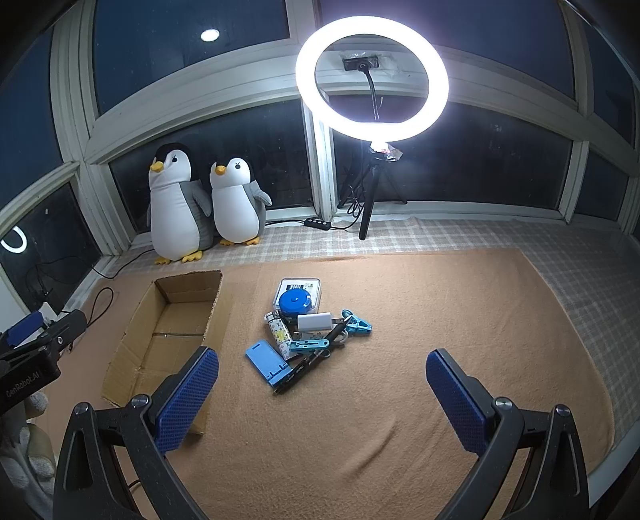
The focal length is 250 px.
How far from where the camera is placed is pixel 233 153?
21.40 inches

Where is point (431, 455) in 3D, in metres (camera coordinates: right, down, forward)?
(0.127, 0.204, 0.209)

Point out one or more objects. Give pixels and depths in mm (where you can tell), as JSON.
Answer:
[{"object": "teal clip", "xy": [357, 322], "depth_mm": 353}, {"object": "white charger", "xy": [315, 321], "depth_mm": 331}, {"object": "patterned lighter", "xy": [279, 334], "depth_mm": 347}, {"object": "lit ring light", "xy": [372, 80]}, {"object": "blue round tape measure", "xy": [296, 301], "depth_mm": 364}, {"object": "black pen", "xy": [308, 362], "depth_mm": 311}]

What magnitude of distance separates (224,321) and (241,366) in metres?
0.085

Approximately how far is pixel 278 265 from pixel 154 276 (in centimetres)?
33.9

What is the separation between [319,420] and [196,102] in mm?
639

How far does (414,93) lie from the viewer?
391 mm

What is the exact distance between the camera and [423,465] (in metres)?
0.201

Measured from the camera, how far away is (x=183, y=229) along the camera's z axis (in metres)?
0.518

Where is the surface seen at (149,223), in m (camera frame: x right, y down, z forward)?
(-0.458, -0.144, 0.533)

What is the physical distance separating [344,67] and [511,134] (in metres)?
0.501

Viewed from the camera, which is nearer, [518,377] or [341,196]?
[518,377]

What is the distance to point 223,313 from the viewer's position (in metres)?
0.377

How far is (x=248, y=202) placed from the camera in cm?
51.6

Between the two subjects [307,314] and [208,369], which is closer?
[208,369]

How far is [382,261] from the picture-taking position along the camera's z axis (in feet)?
1.562

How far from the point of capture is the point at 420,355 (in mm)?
316

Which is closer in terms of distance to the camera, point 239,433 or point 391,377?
point 239,433
